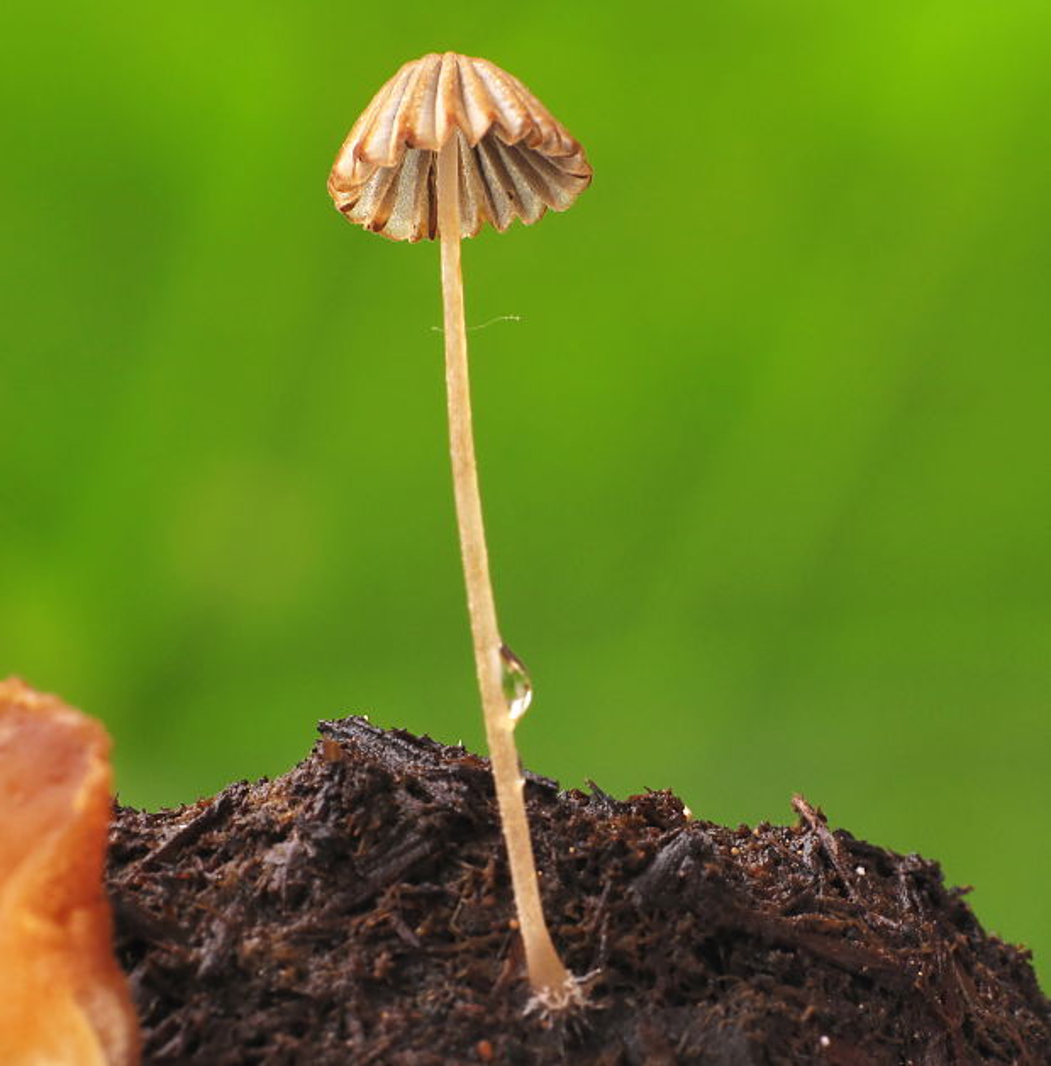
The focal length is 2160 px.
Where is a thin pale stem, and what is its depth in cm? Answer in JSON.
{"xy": [485, 609], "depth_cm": 9.2}
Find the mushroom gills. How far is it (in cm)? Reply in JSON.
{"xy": [480, 190], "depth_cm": 10.3}
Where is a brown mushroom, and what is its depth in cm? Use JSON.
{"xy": [451, 195], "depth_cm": 9.2}
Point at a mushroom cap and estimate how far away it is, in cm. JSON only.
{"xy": [485, 141], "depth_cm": 10.0}
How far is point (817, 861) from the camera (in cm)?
11.2
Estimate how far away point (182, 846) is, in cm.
10.4
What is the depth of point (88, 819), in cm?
8.6
